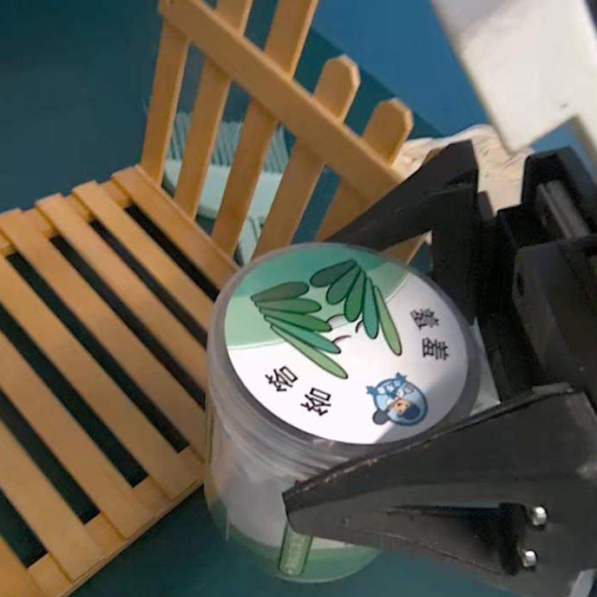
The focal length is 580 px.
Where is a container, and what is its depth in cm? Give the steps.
Location: (345, 358)
Edge pixels: (224, 536), (401, 265)
Apparent size = √((401 - 224)² + (536 - 265)²) = 324 px
True size ≈ 10.5 cm
Depth = focal length × true size / apparent size = 580 × 10.5 / 324 = 18.8 cm
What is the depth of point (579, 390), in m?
0.137
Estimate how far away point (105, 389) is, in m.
0.324
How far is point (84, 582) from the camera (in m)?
0.276
